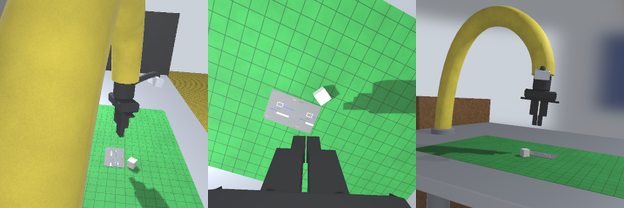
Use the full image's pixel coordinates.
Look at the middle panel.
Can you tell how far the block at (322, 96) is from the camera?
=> approx. 19.8 cm
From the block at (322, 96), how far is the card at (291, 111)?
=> approx. 6.0 cm
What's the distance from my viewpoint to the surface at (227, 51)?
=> approx. 18.6 cm
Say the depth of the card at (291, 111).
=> approx. 22.0 cm
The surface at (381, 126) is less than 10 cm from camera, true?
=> nope
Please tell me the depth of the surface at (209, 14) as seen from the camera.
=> approx. 17.1 cm
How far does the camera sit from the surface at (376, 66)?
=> approx. 21.1 cm
